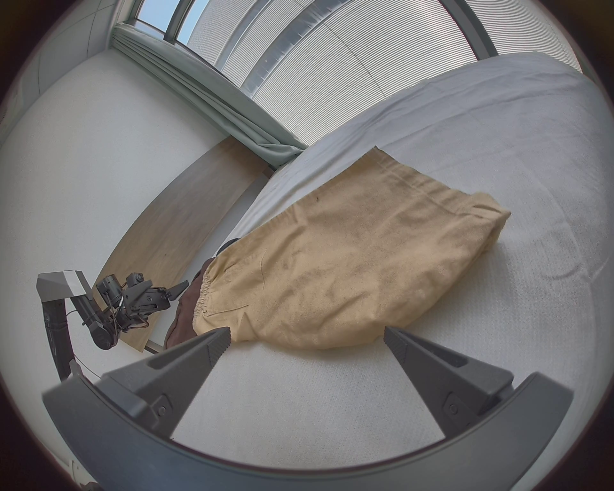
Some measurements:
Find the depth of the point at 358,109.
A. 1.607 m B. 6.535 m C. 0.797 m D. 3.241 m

C

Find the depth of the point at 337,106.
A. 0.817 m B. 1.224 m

A

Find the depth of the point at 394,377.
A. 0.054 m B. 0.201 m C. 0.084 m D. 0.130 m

C

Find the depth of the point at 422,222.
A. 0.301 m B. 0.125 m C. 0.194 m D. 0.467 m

B

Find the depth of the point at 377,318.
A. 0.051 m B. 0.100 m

B

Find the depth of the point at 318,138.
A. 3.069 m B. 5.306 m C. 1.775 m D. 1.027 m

D

